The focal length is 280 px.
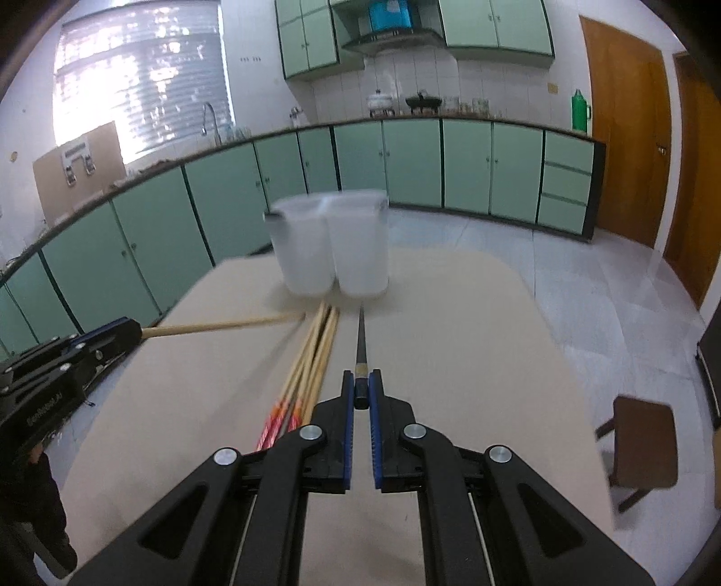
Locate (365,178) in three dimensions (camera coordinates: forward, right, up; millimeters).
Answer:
(2152, 38, 1074)

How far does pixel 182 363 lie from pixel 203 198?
1331mm

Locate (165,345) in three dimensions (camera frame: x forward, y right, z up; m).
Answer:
(0.327, -0.282, -0.056)

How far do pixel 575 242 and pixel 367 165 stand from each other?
172.6 cm

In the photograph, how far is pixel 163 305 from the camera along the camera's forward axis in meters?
1.214

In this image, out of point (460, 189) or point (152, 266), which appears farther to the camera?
point (460, 189)

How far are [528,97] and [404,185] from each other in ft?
4.545

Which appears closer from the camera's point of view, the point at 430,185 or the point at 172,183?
the point at 172,183

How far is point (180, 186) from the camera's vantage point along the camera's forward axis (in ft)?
3.663

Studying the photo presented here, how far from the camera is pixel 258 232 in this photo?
1.661 m

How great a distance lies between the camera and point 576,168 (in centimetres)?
123.6

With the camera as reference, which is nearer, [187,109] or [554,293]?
[554,293]

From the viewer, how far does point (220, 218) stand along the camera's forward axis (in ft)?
4.567

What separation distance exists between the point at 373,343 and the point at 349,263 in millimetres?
104

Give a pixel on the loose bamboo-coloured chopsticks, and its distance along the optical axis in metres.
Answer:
[318, 343], 0.302 metres

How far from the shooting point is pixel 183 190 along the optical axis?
113.6 cm

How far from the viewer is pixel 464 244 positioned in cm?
155.3

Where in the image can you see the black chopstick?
(362,343)

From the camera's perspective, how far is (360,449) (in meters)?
0.201
